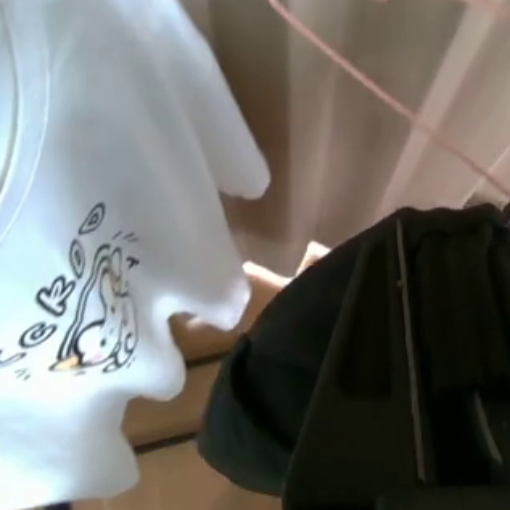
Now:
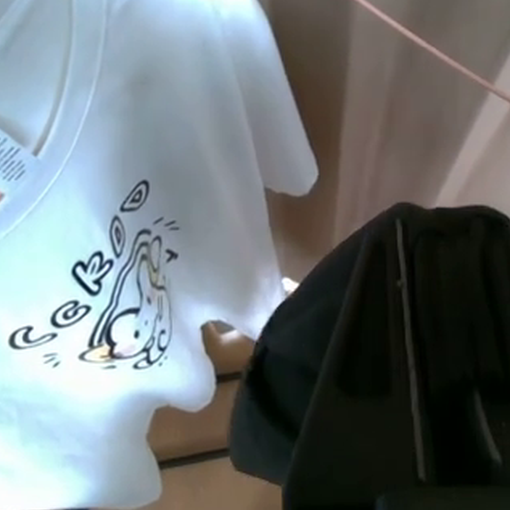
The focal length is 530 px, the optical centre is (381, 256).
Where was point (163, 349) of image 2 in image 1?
[130, 351]
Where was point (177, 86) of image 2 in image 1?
[124, 118]
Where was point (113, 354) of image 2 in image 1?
[82, 363]
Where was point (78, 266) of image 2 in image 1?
[41, 293]
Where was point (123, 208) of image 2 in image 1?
[81, 231]
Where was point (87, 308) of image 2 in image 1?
[53, 327]
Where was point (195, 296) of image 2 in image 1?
[159, 296]
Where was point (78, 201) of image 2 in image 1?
[36, 235]
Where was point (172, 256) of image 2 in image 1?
[134, 263]
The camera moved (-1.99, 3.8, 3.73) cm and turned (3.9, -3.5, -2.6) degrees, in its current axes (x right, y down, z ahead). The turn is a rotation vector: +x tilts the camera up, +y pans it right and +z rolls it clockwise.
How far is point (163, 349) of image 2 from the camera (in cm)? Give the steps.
In image 1: (130, 351)
Lens distortion: small
Without the rotation = (130, 351) rotated by (-3.9, 3.5, 2.6) degrees = (161, 375)
Disparity in y = 375 - 349 = 26 px
Pixels from centre = 375 - 256 = 119 px
Depth = (focal length * move down - pixels from centre * move ahead) / disparity = (530 * 3.8 - 119 * 3.73) / 26 = (2014 - 443.87) / 26 = 1570.13 / 26 = 60.4 cm
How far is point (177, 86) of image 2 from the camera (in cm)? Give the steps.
In image 1: (124, 118)
Lens distortion: small
Without the rotation = (124, 118) rotated by (-3.9, 3.5, 2.6) degrees = (172, 149)
Disparity in y = 149 - 86 = 63 px
Pixels from centre = 149 - 256 = -107 px
Depth = (focal length * move down - pixels from centre * move ahead) / disparity = (530 * 3.8 - (-107) * 3.73) / 63 = (2014 - (-399.11)) / 63 = 2413.11 / 63 = 38.3 cm
